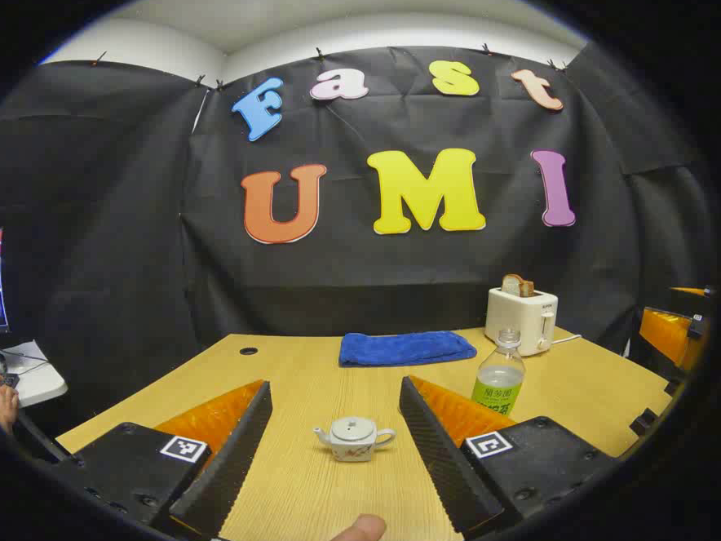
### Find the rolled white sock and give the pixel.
No rolled white sock visible

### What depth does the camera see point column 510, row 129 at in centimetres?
64.0

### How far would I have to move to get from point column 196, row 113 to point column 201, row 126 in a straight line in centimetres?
11.8

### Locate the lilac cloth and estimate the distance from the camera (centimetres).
Can't see any lilac cloth

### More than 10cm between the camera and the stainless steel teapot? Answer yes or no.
Not in view

